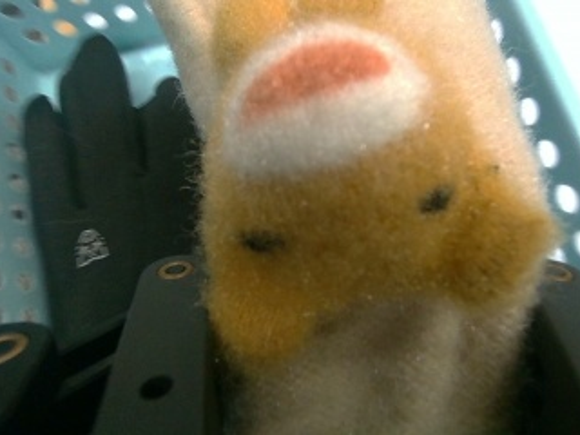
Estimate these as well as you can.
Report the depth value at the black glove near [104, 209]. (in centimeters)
Its depth is about 15.9 centimeters.
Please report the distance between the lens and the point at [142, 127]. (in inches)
Roughly 6.8 inches.
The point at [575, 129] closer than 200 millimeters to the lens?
yes
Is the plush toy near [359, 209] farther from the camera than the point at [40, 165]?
no
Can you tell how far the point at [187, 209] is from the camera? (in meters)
That's 0.155 meters.
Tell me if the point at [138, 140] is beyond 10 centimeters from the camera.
yes
